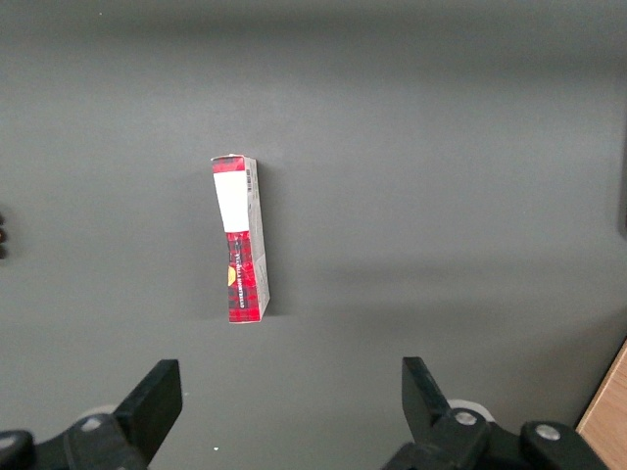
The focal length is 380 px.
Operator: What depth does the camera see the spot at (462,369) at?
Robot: about 58.6 cm
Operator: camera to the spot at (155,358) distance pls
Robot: about 59.4 cm
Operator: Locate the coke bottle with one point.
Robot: not in frame
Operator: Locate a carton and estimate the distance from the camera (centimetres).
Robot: (244,240), 46.9 cm
